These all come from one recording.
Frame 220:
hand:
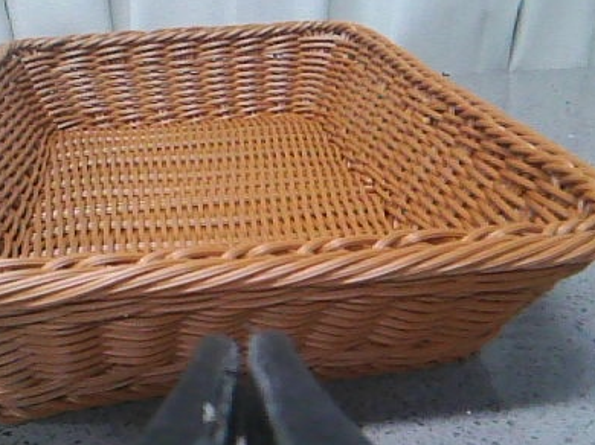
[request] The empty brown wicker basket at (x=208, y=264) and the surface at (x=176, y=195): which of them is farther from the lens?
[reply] the surface at (x=176, y=195)
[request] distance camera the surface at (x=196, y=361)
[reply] about 10.0 cm
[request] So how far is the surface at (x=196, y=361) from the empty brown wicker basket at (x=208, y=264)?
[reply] about 9.8 cm
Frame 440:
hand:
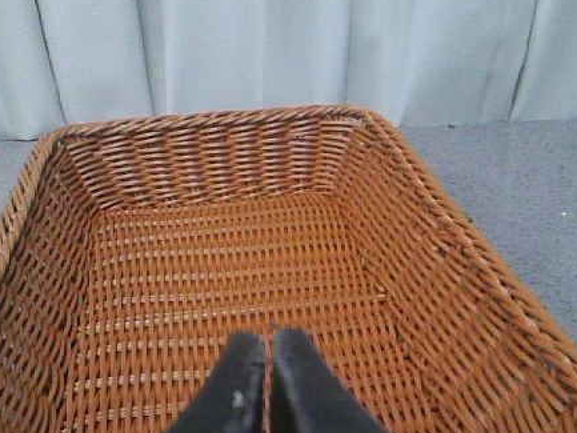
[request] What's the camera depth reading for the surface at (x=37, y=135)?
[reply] about 61.2 cm
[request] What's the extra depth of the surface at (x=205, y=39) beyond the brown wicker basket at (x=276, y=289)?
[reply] about 20.6 cm
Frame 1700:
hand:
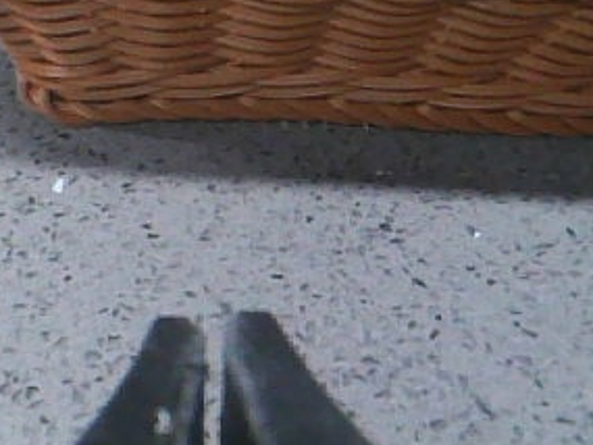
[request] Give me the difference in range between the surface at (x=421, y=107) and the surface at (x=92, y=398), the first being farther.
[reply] about 6.3 cm
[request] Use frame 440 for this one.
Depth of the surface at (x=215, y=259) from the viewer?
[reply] about 41.1 cm
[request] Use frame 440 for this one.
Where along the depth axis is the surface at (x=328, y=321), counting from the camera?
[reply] about 35.4 cm
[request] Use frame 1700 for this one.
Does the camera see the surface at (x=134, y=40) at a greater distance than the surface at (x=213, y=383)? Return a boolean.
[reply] true
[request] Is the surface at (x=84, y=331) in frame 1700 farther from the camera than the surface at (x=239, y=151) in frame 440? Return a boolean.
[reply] false
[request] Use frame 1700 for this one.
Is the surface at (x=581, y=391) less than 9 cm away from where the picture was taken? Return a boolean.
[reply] false
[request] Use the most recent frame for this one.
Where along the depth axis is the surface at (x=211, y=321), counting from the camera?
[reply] about 18.6 cm
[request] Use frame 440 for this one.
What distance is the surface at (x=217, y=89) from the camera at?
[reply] about 61.4 cm
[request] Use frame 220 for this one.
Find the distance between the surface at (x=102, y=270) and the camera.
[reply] about 19.2 cm
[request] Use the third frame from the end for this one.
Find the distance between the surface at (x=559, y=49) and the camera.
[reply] about 69.4 cm
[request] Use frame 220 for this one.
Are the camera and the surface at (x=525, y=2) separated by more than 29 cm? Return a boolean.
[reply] true
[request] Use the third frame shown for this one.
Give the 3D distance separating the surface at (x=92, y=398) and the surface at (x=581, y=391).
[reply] about 8.3 cm
